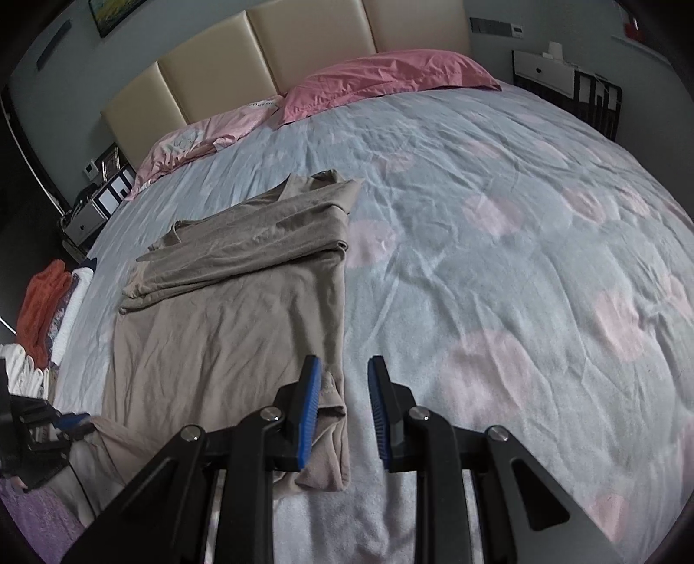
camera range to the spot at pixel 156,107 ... 81.4 cm
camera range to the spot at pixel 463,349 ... 18.2 cm
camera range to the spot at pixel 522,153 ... 31.6 cm
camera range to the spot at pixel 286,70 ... 83.1 cm
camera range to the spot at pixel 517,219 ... 24.1 cm
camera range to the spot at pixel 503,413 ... 14.5 cm
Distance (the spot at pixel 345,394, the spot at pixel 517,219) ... 25.2 cm
